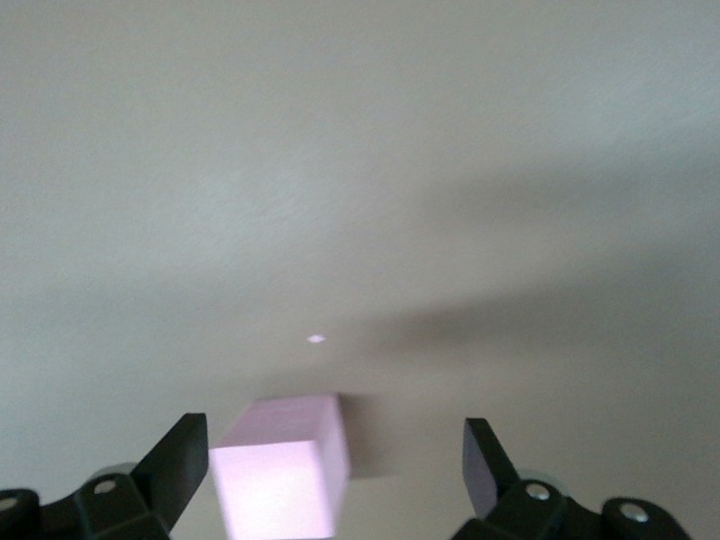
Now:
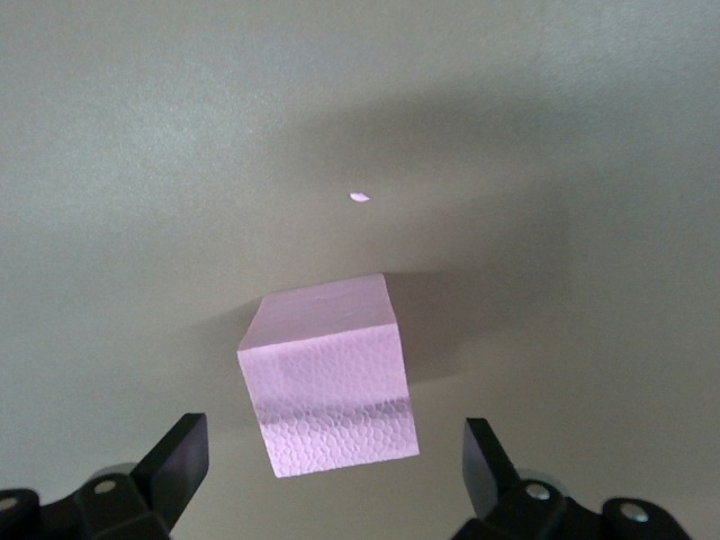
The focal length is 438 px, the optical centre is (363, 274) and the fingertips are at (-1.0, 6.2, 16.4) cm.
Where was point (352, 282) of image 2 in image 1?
[308, 399]
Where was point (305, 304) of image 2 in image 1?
[269, 414]
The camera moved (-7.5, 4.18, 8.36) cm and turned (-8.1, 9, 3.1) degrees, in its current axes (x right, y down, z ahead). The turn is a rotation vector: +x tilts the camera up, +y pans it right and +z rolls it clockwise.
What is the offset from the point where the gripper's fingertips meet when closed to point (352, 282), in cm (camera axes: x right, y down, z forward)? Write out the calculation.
Match in image 1: (308, 399)
Lens distortion: small
Without the rotation = (308, 399) rotated by (8.1, -9, -3.1) degrees = (244, 342)
Parallax in x = 244 - 352 = -108 px
Pixels from centre = 244 - 363 = -119 px
Depth = (focal length * move right - pixels from centre * move ahead) / parallax = (438 * (-7.5) - (-119) * 8.36) / (-108) = (-3285 - (-994.84)) / (-108) = -2290.16 / (-108) = 21.2 cm
Right of the camera = (x - centre x) * depth / focal length = (352 - 363) * 21.2 / 438 = -0.5 cm
Down from the camera = (y - centre y) * depth / focal length = (282 - 274) * 21.2 / 438 = 0.4 cm
Offset = (right, down, depth) - fingertips = (-0.5, 0.4, 21.2) - (-1.0, 6.2, 16.4) = (0.5, -5.8, 4.8) cm
Would closing now pinch that exact spot? no
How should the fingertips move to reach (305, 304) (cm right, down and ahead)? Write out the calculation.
Match in image 1: (269, 414)
Lens distortion: small
Without the rotation = (269, 414) rotated by (8.1, -9, -3.1) degrees = (205, 360)
Parallax in x = 205 - 305 = -100 px
Pixels from centre = 205 - 363 = -158 px
Depth = (focal length * move right - pixels from centre * move ahead) / parallax = (438 * (-7.5) - (-158) * 8.36) / (-100) = (-3285 - (-1320.88)) / (-100) = -1964.12 / (-100) = 19.6 cm
Right of the camera = (x - centre x) * depth / focal length = (305 - 363) * 19.6 / 438 = -2.6 cm
Down from the camera = (y - centre y) * depth / focal length = (304 - 274) * 19.6 / 438 = 1.3 cm
Offset = (right, down, depth) - fingertips = (-2.6, 1.3, 19.6) - (-1.0, 6.2, 16.4) = (-1.6, -4.9, 3.2) cm
Would closing now pinch that exact spot? no
